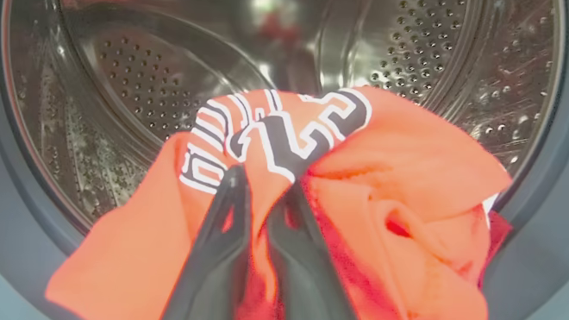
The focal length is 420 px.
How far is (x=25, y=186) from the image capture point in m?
0.23

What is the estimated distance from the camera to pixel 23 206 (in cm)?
22.1

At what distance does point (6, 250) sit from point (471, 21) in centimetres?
49.6

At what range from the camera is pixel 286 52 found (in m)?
0.50

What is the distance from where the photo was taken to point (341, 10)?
0.48m

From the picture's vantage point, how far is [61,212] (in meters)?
0.26

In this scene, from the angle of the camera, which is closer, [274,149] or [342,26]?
[274,149]

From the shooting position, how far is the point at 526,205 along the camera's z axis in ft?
0.78

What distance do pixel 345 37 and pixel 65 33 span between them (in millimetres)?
336

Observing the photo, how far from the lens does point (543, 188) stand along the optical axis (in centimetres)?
22.4

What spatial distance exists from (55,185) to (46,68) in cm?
24.9

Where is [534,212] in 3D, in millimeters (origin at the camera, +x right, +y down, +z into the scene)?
(131, 28, 230)

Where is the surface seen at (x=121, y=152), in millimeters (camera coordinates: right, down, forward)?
(-205, -9, 515)

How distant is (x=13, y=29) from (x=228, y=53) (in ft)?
1.00

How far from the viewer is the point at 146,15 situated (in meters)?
0.48

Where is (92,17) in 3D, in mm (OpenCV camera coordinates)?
(-231, -170, 484)

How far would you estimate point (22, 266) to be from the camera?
0.21m

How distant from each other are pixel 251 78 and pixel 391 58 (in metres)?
0.17

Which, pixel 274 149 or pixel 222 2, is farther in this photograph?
pixel 222 2

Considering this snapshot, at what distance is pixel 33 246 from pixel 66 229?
0.04 metres
